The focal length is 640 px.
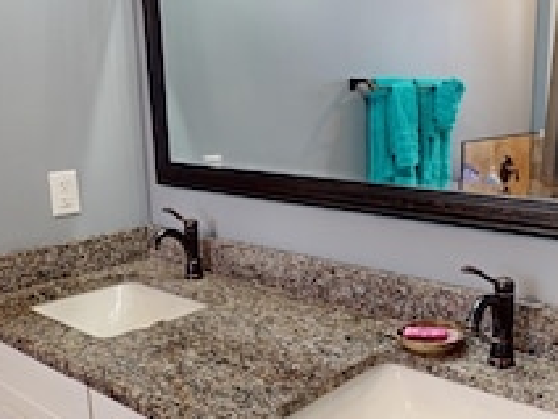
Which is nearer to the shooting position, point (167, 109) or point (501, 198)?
point (501, 198)

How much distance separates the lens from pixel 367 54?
1419mm

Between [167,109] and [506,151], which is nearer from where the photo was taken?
[506,151]

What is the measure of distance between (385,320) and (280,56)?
27.7 inches

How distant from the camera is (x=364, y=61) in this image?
1424 millimetres

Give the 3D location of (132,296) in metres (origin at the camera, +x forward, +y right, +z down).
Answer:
(1.82, -0.38, 0.24)

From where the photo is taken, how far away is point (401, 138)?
134cm

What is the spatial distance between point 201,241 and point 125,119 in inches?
16.5

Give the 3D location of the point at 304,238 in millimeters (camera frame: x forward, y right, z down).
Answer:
(1588, 75, 73)

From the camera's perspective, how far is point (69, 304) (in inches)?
68.2

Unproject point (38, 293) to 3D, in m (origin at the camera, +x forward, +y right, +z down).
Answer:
(1.73, -0.60, 0.22)

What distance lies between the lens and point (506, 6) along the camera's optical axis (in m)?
1.13

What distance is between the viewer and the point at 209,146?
178 centimetres

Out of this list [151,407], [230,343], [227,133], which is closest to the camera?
[151,407]

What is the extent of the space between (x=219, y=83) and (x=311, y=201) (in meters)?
0.45

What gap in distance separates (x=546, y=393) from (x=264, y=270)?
2.70 ft

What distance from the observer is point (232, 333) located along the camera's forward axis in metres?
1.37

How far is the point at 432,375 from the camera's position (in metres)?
1.13

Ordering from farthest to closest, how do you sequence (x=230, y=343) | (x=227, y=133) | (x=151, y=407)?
(x=227, y=133), (x=230, y=343), (x=151, y=407)

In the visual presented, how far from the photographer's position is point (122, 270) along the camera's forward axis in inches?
75.5

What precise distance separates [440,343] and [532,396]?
203mm

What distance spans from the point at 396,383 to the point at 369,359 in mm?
69

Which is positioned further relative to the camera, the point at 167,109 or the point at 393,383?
the point at 167,109
